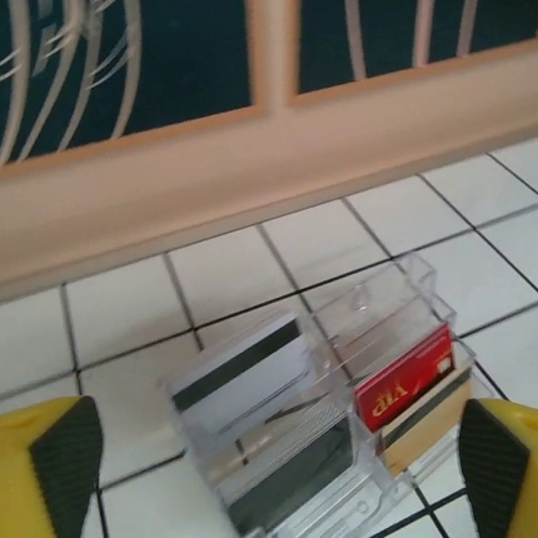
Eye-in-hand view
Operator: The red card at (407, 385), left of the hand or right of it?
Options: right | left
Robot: right
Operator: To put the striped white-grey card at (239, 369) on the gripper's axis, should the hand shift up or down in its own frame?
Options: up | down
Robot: down
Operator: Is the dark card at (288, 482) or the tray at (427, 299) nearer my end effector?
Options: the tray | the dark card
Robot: the dark card
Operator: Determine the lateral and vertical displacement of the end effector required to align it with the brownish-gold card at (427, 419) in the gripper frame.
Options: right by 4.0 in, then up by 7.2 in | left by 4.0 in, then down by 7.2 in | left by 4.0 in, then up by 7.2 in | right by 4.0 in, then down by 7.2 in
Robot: right by 4.0 in, then down by 7.2 in
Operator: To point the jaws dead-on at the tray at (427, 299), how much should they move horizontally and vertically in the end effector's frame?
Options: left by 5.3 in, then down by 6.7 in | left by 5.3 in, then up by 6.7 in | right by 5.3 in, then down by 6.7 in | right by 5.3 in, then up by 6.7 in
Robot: right by 5.3 in, then down by 6.7 in
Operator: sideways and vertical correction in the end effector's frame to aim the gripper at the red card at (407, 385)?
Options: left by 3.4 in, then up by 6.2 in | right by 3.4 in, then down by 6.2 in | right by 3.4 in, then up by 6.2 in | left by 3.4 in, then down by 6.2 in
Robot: right by 3.4 in, then down by 6.2 in
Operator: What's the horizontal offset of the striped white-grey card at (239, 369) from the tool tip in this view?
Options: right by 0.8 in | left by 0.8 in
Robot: left by 0.8 in
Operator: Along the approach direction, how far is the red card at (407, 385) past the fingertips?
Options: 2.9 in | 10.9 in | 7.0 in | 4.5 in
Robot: 7.0 in
